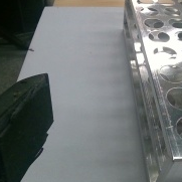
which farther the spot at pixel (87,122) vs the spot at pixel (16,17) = the spot at pixel (16,17)
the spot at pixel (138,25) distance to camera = 19.7 cm
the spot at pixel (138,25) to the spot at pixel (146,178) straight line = 13.3 cm
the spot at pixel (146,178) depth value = 17.4 cm
